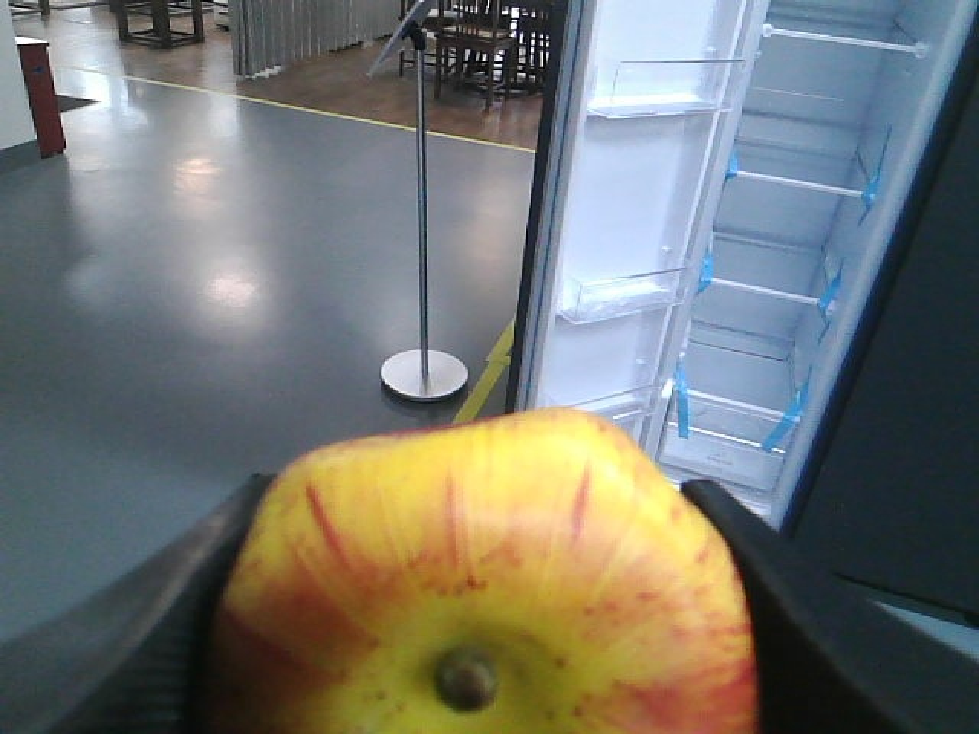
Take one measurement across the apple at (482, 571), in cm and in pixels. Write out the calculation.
Physical size ~ 5.9 cm
Opposite edges: (233, 571), (736, 571)
Size in the image = 736 - 233 = 503 px
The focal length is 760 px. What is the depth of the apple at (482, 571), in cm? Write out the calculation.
Distance from the camera = focal length * physical size / size in the image = 760 * 5.9 / 503 = 8.9 cm
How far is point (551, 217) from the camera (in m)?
1.321
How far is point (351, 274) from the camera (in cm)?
304.9
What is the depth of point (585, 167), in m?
1.296
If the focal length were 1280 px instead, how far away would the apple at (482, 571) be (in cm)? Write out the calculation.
Distance from the camera = focal length * physical size / size in the image = 1280 * 5.9 / 503 = 15.0 cm
